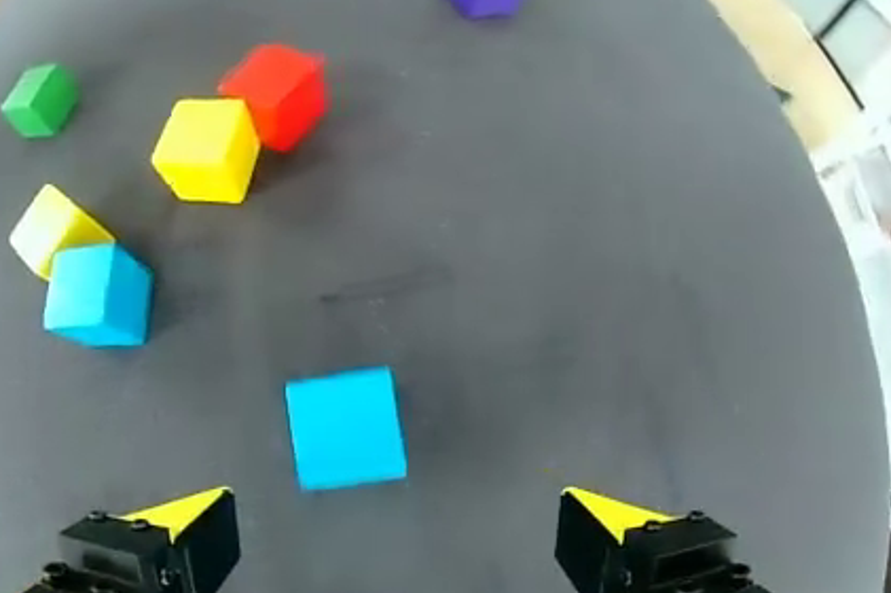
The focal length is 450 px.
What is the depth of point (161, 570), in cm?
6.3
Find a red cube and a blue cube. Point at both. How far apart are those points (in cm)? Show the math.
Red cube: at (280, 79), depth ≈ 14.3 cm
Blue cube: at (341, 416), depth ≈ 12.0 cm
Offset across the image ≈ 12.3 cm
Depth offset = 14.3 − 12.0 = 2.3 cm
Total distance = √(offset across the image² + depth offset²) = √(12.3² + 2.3²) = 12.5 cm
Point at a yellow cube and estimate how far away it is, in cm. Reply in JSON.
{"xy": [204, 153], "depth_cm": 13.5}
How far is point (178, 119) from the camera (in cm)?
13.7
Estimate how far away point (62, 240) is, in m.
0.13
